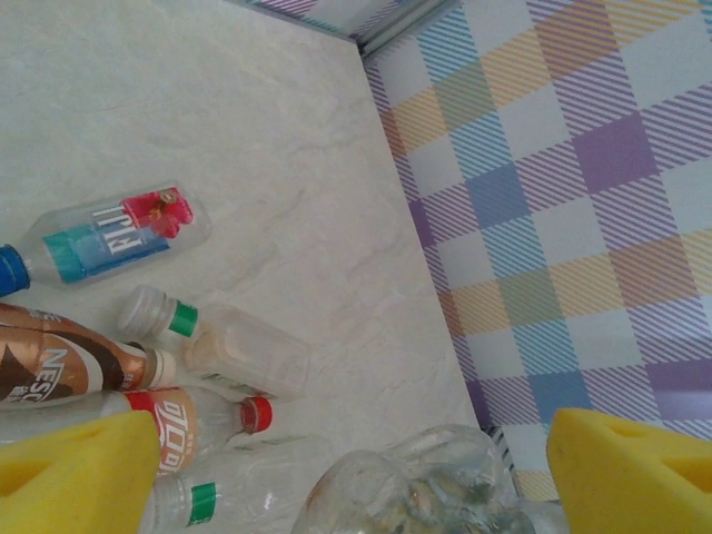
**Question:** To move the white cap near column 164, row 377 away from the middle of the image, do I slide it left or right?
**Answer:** Left.

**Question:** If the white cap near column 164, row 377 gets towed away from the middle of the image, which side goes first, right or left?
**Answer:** Left.

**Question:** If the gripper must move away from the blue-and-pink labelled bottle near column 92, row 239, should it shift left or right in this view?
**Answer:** Right.

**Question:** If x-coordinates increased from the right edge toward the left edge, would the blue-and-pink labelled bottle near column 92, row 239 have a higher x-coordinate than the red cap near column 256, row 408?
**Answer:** Yes.

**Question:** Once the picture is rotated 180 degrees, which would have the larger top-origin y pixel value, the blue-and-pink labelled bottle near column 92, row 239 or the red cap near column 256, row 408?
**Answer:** The blue-and-pink labelled bottle.

